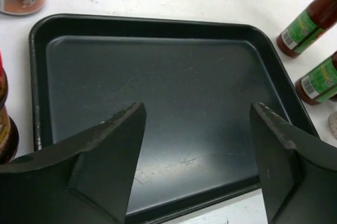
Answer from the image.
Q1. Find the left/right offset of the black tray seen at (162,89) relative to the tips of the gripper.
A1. Left 4.9 centimetres.

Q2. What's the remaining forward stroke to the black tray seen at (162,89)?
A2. Around 12.8 centimetres.

